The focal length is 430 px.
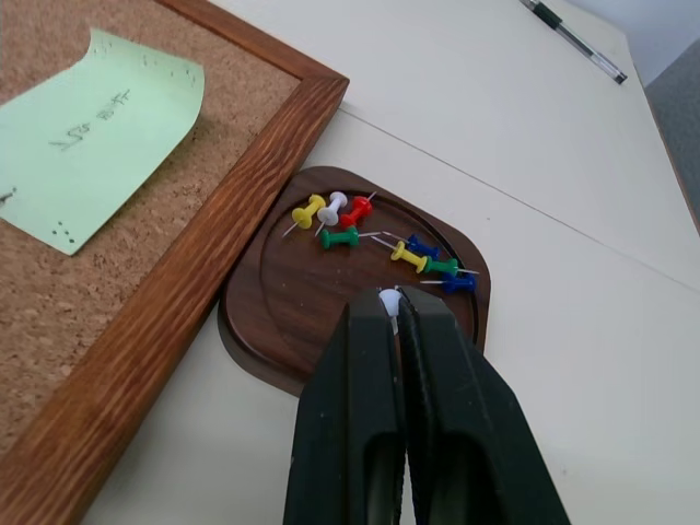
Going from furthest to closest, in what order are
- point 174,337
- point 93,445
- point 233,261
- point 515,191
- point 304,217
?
point 515,191 > point 304,217 > point 233,261 > point 174,337 > point 93,445

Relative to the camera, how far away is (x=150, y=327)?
0.115m

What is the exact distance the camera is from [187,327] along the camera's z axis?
0.390 feet

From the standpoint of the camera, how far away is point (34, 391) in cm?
10.0

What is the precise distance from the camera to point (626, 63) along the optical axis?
49.2cm

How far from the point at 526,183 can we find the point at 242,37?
0.182m

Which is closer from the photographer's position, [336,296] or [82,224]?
[82,224]

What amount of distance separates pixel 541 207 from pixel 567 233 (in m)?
0.021

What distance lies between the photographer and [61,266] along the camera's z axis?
0.118 metres

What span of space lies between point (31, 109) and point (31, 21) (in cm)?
5.0

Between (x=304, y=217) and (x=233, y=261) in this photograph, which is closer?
(x=233, y=261)

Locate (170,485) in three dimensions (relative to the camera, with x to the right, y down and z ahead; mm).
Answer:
(-44, 56, 107)

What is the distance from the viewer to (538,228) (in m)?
0.243

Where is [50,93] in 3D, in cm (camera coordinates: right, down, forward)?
(-10.2, -5.9, 14.7)

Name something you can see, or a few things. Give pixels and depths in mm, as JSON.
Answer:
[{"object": "dark brown tray", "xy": [279, 327], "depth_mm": 137}]

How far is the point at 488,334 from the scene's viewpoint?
0.184 meters

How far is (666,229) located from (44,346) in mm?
371

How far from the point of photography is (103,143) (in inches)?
5.65
